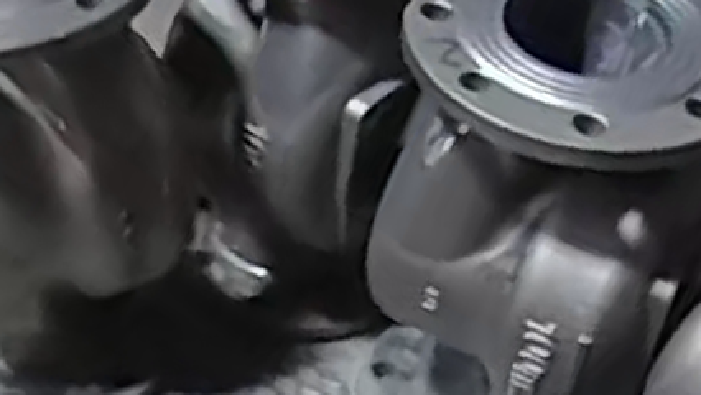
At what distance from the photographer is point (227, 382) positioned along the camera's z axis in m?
1.072

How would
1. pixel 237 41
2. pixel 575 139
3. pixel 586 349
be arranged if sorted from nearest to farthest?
pixel 575 139
pixel 586 349
pixel 237 41

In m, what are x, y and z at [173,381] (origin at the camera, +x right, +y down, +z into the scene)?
(-0.143, 0.148, 1.061)

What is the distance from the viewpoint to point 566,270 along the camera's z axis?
2.686ft

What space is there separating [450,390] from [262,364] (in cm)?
15.5

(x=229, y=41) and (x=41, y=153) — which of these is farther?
(x=229, y=41)

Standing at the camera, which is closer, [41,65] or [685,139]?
[685,139]

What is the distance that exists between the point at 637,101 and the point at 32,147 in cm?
38.6

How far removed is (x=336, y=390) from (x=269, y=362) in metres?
0.062

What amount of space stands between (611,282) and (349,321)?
1.117 feet

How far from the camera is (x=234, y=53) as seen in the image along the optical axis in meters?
0.994

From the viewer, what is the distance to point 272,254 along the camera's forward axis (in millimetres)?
1131

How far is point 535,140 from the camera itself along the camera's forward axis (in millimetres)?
748

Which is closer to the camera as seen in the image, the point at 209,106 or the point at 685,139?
the point at 685,139

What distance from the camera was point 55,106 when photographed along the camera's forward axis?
0.849 m

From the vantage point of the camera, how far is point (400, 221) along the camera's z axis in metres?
0.876

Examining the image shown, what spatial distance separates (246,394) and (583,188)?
377mm

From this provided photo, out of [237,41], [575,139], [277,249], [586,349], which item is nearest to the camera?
[575,139]

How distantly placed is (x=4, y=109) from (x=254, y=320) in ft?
1.098

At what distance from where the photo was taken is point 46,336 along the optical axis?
1.020m

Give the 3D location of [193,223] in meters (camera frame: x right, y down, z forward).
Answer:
(-0.136, 0.022, 1.134)

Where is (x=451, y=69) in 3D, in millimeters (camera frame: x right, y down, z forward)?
(59, -75, 776)

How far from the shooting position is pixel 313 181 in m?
0.945
